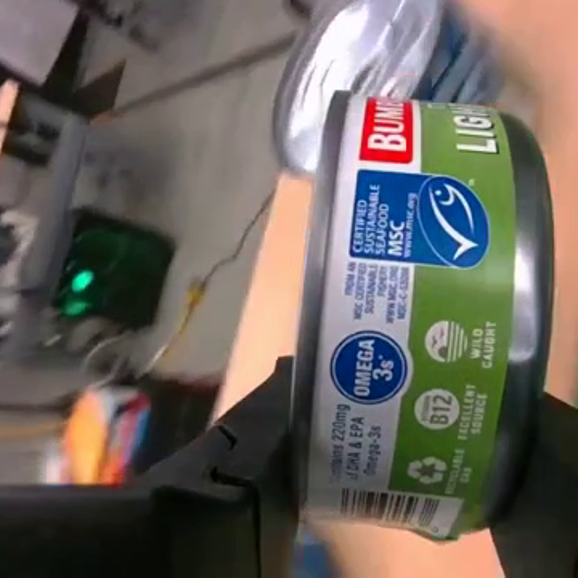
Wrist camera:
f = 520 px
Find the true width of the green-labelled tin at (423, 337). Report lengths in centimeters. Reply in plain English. 3.4 centimetres
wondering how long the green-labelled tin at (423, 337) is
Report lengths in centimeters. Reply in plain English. Approximately 6.8 centimetres.
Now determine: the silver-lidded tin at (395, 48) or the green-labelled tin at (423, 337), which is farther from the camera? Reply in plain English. The silver-lidded tin.
